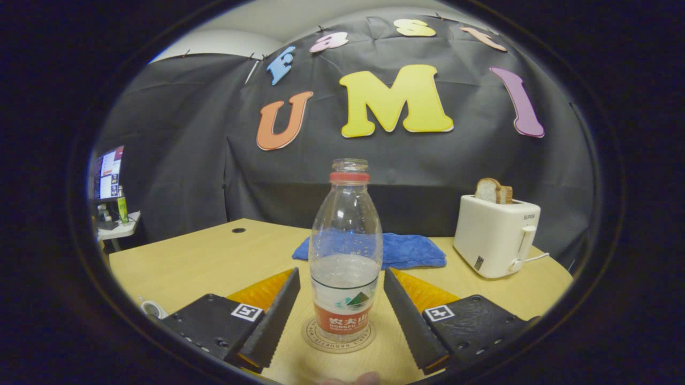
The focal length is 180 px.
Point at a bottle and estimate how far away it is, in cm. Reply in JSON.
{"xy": [345, 239], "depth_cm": 12.3}
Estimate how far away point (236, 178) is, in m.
0.750
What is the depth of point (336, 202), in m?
0.128
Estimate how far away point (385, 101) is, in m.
0.452
